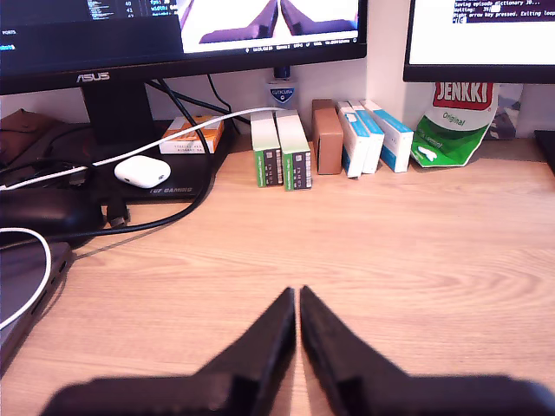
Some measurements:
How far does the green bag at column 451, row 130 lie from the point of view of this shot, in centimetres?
52.4 centimetres

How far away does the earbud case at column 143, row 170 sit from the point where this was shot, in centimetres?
44.4 centimetres

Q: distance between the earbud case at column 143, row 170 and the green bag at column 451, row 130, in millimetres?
393 millimetres

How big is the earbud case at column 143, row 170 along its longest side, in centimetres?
6.1 centimetres

